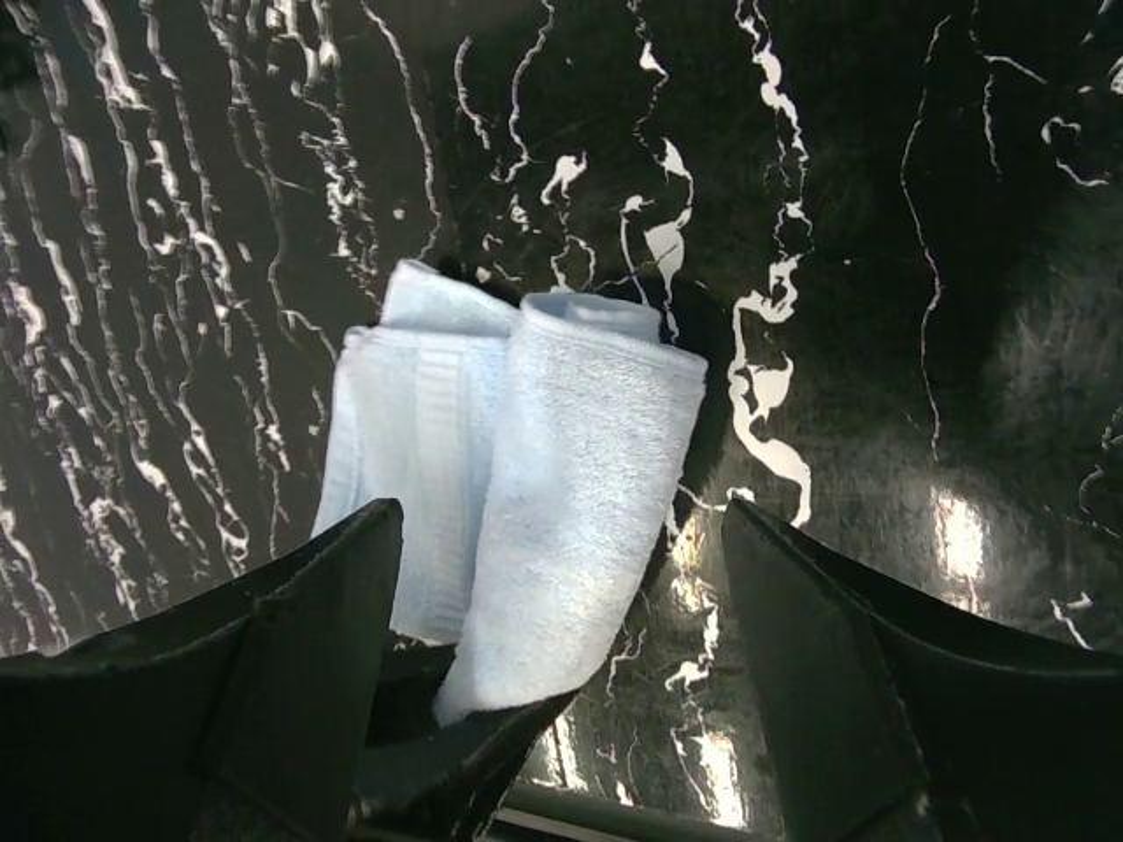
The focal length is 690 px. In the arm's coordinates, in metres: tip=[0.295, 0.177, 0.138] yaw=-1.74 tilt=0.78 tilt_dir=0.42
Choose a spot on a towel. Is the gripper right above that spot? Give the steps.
Towel: at (602, 402)
Where the gripper would land: (698, 427)
Offset right in the image ≈ -0.027 m
Offset up in the image ≈ 0.010 m
Image right, in the arm's axes = (cos(yaw), sin(yaw)) = (cos(-1.74), sin(-1.74)) = (-0.168, -0.986)
Image up, in the arm's axes = (-sin(yaw), cos(yaw)) = (0.986, -0.168)
Move = offset right × image right + offset up × image up = -0.027 × (-0.168, -0.986) + 0.010 × (0.986, -0.168) = (0.014, 0.025) m
New position = tip + move = (0.295, 0.177) + (0.014, 0.025) = (0.309, 0.202) m
Distance to move = √(0.014² + 0.025²) = 0.029 m
Lined up (within 0.02 m)? 0.029 ≥ 0.02, so no
